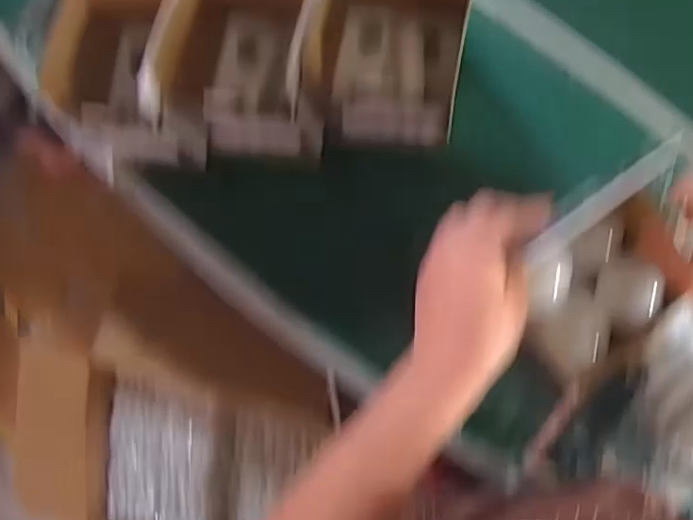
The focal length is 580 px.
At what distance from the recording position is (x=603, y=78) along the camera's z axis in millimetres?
573

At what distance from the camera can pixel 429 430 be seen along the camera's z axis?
0.34 m

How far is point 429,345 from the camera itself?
0.36 metres

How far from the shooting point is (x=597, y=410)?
1.684ft

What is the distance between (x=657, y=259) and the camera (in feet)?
1.41

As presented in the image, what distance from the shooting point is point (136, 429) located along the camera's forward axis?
1.03m

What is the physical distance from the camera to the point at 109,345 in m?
1.06

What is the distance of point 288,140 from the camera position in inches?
21.01

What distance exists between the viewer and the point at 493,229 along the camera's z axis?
1.195 feet
